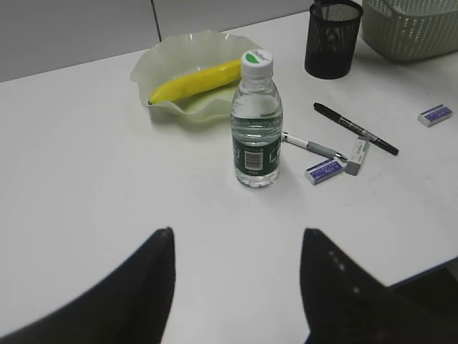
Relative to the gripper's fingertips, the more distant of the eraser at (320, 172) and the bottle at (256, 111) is the eraser.
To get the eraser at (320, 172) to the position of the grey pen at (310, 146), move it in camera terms 0.4 centimeters left, 3.4 centimeters up and 3.5 centimeters forward.
